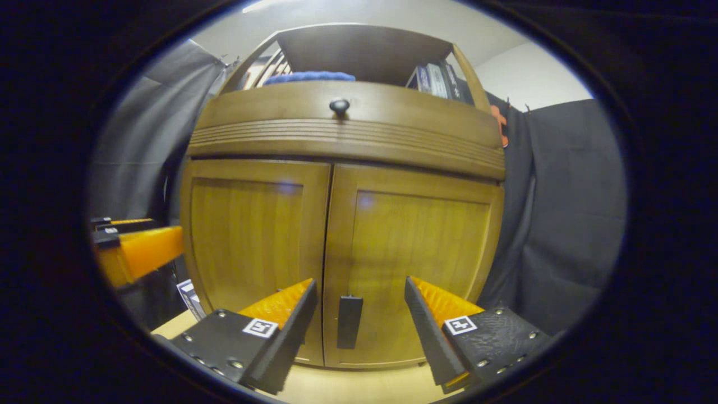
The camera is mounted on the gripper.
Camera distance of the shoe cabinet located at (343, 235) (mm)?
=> The camera is 217 millimetres from the shoe cabinet located at (343, 235).
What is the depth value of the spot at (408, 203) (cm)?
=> It's about 22 centimetres away.
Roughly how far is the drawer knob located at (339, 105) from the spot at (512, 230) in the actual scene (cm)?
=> Straight line: 101 centimetres.
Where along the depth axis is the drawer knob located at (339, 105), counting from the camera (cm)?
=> 20 centimetres from the camera.
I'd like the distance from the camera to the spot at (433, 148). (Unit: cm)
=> It's 21 centimetres away.
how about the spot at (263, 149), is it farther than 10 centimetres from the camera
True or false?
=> true
